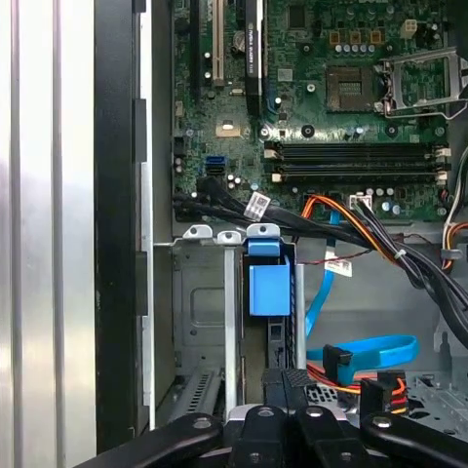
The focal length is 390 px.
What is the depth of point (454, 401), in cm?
31.4
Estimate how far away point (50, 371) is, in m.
0.359
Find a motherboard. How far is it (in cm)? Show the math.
Pixel: (302, 97)
Endpoints: (174, 107), (443, 111)
Size in pixels = √((443 - 174)² + (111 - 107)²) = 269 px
Actual size ≈ 23.4 cm
Distance = focal length · actual size / size in pixels = 390 · 23.4 / 269 = 33.9 cm
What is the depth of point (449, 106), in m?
0.325
